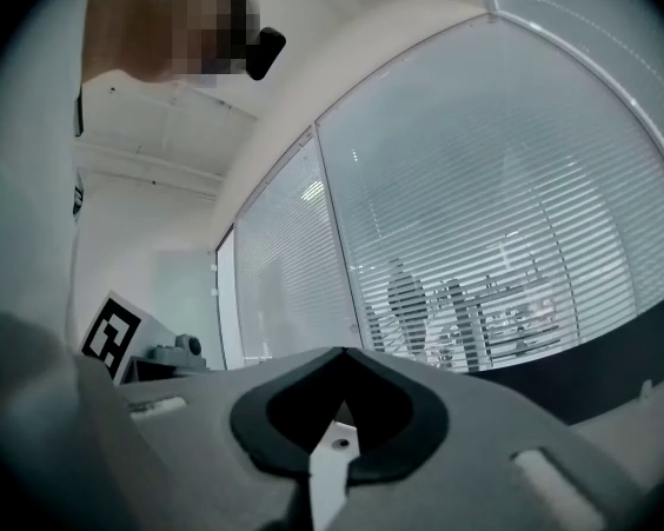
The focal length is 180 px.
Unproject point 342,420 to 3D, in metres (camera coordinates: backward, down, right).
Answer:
(-0.602, 0.640, 0.029)

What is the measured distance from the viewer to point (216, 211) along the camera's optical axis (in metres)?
2.31

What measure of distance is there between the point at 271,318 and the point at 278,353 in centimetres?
20.8

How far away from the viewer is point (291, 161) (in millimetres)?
1013

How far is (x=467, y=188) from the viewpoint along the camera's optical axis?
388 mm

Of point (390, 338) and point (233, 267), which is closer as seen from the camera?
point (390, 338)

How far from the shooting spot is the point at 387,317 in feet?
1.79

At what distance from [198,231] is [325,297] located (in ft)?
7.89

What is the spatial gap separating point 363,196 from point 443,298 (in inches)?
17.81

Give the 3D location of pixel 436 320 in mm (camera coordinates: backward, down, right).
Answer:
(-441, 159, 290)

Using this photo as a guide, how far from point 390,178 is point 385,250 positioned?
25.7cm

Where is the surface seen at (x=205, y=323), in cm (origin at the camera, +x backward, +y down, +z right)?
(-188.8, 70.1, -153.4)

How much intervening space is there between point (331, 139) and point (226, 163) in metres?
2.18

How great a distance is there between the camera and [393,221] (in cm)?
54.8

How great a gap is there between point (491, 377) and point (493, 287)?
0.738ft

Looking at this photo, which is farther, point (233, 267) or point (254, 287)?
point (233, 267)

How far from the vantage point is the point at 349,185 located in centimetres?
68.7

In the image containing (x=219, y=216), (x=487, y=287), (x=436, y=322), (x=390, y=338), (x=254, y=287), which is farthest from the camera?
(x=219, y=216)

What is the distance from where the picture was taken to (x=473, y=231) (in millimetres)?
382

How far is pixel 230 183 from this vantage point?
1.97 m

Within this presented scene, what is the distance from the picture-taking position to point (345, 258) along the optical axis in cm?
67.5

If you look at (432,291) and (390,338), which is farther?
(390,338)

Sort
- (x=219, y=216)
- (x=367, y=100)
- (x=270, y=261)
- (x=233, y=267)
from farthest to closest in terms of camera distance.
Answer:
(x=219, y=216), (x=233, y=267), (x=270, y=261), (x=367, y=100)
